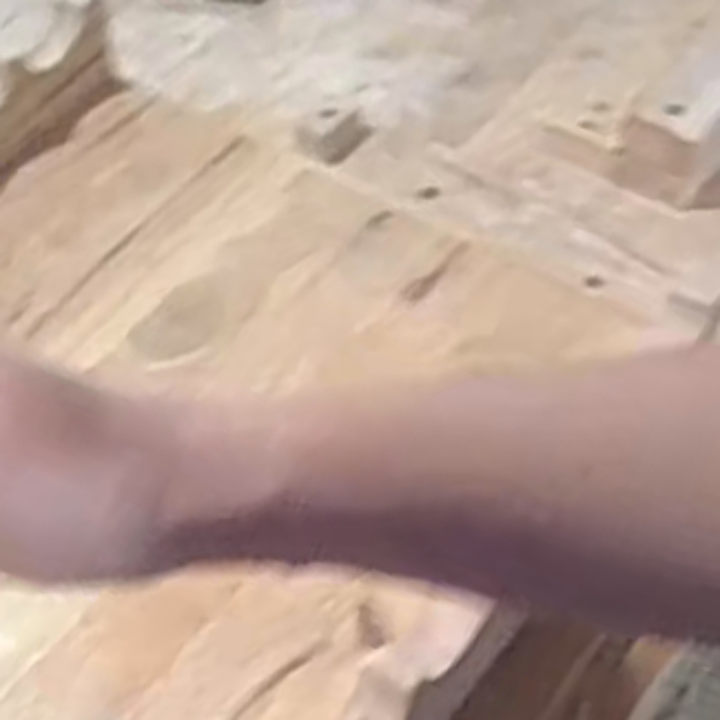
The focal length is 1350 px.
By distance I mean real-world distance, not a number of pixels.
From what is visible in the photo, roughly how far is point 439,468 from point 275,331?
26.3 cm

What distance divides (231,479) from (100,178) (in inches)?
13.69

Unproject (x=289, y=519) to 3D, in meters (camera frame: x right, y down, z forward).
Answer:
(-0.016, 0.035, 0.298)

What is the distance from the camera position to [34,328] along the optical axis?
22.24 inches

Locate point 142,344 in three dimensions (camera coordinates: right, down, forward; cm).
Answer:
(-9.2, -0.7, 56.5)

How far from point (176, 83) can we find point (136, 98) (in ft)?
0.96

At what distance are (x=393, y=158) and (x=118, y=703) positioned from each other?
51.3 centimetres

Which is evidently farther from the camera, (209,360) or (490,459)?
(209,360)

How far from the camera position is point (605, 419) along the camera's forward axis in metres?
0.32

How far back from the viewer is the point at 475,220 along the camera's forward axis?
2.508ft

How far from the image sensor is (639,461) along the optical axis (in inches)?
12.63

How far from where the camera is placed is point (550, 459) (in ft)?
1.05

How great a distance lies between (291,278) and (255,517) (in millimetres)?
293

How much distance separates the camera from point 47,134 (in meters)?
0.63

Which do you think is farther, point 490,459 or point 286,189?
point 286,189

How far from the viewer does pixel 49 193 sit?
0.61m

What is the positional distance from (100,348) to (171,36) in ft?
1.48

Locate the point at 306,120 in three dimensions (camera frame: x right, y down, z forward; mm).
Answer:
(-35, -152, 876)

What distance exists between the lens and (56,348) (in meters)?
0.56

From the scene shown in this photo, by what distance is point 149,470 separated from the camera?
277mm
